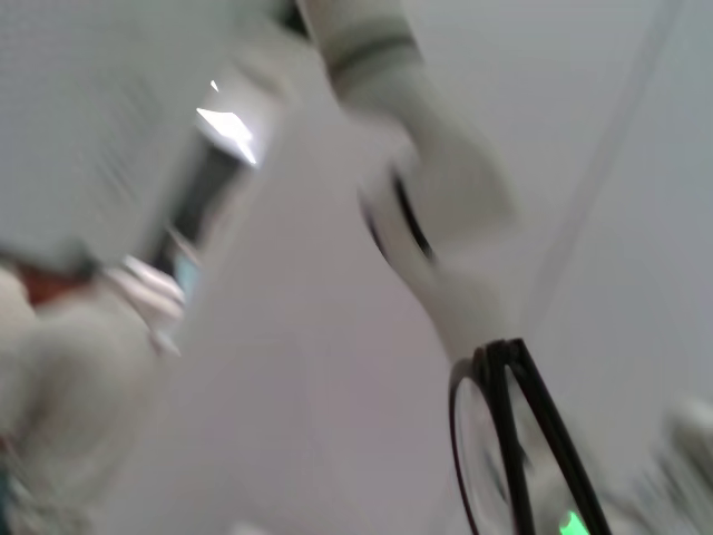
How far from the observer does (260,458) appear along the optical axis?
0.840m

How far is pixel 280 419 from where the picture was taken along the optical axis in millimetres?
845

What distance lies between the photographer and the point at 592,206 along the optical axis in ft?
2.772

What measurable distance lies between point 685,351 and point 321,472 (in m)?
0.464

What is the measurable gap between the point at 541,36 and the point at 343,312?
1.428 ft

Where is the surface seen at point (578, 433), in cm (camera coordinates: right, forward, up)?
(25.7, 81.4, -19.5)

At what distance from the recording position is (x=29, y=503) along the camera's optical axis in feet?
4.259

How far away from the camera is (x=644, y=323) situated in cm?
82.4

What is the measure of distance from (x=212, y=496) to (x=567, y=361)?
46.7 centimetres

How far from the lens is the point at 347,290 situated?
85.5 cm

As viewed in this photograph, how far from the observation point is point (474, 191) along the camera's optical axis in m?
0.443

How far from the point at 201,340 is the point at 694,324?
608 millimetres

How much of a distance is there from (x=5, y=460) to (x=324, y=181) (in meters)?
0.941

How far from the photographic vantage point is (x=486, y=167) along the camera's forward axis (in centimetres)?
43.9

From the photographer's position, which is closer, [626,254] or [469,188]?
[469,188]

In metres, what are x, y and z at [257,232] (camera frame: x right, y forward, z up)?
(-0.137, 0.872, 0.049)

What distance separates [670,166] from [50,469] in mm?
1216

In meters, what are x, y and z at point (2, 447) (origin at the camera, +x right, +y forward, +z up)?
(-0.708, 1.333, -0.348)

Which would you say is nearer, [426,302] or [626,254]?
[426,302]

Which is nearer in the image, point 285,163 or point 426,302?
point 426,302

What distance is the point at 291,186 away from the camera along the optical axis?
2.865 feet
